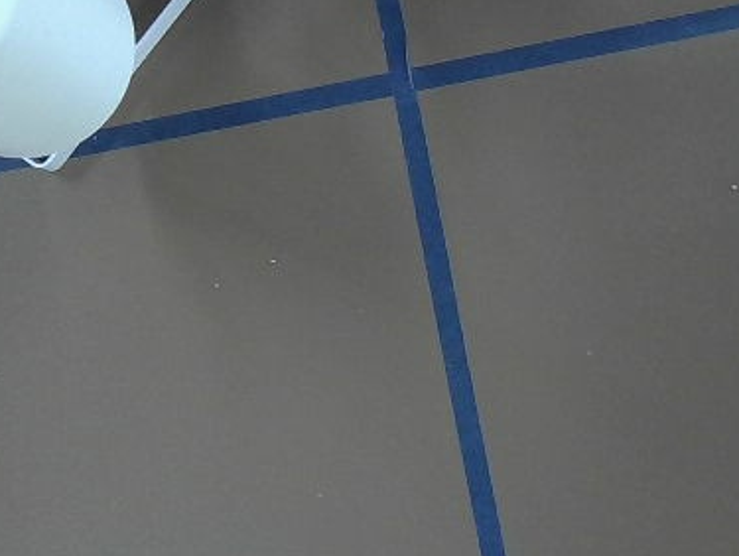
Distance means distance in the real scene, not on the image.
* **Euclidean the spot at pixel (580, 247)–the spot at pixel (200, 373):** 0.168 metres
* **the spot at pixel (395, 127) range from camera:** 0.384 metres
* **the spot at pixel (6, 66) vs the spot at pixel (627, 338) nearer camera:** The spot at pixel (6, 66)
